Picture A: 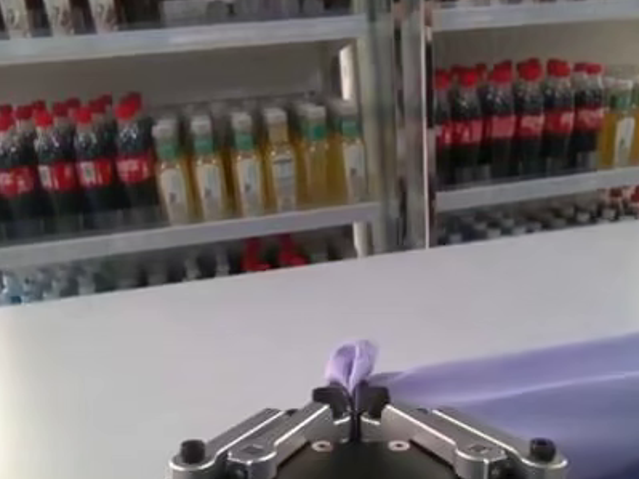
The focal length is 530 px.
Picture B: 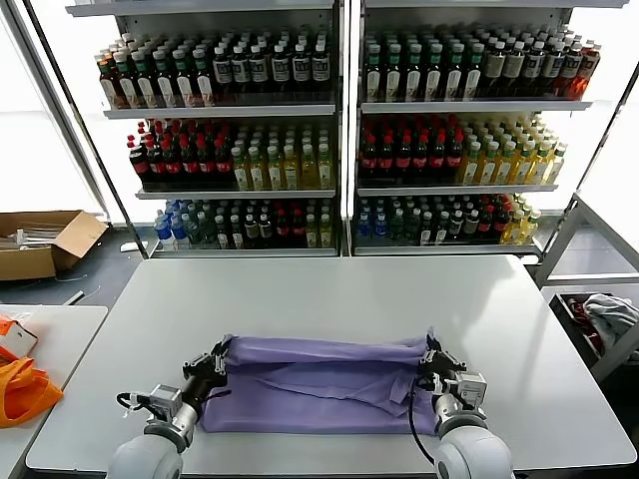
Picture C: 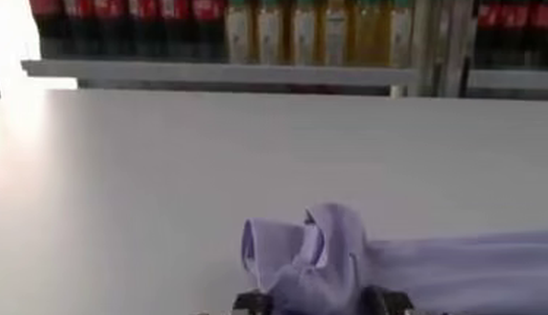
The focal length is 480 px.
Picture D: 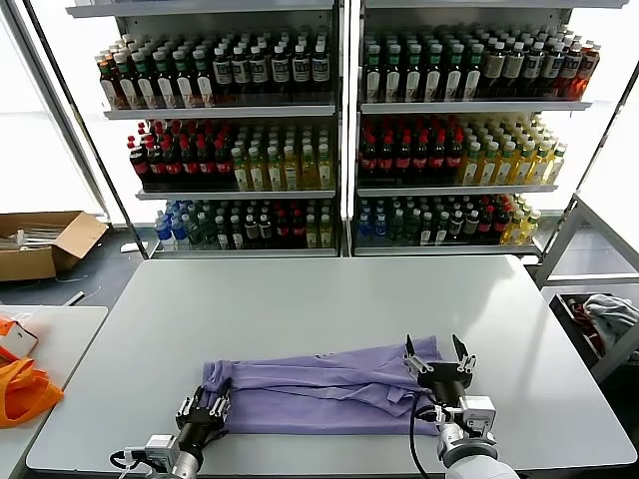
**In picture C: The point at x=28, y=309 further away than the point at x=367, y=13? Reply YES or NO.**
NO

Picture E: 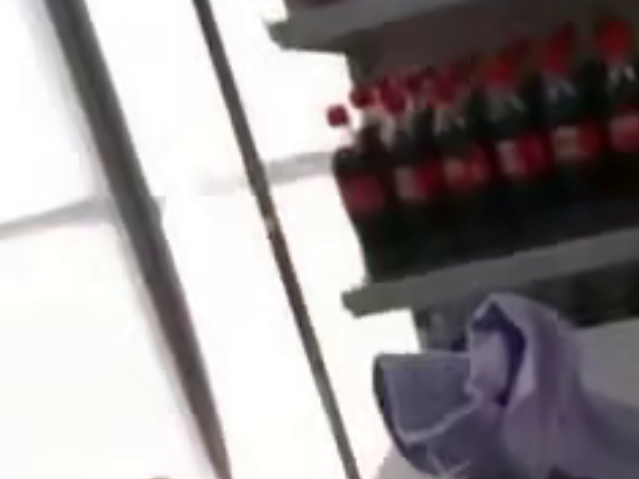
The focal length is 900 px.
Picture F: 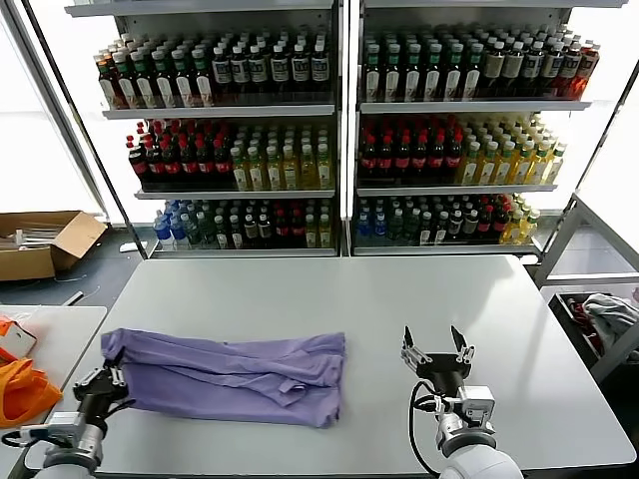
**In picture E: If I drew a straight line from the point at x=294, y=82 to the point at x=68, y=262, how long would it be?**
About 743 millimeters

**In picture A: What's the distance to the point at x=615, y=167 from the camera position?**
About 1184 millimeters

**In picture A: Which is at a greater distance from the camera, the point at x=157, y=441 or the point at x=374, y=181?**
The point at x=374, y=181

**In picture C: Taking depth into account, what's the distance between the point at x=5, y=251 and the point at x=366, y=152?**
About 286 millimeters

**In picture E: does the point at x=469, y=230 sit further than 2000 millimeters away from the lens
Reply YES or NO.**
NO

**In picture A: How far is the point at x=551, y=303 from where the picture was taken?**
About 424 millimeters

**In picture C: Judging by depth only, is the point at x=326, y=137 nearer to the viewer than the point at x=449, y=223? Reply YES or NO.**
NO

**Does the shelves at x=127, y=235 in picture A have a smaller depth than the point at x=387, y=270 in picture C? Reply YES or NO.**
NO

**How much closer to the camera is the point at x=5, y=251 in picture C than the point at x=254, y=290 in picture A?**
211 millimeters

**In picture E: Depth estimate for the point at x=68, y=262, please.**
About 2225 millimeters

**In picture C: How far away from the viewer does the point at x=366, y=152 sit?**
About 428 millimeters

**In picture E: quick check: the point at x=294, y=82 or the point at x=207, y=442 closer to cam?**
The point at x=294, y=82

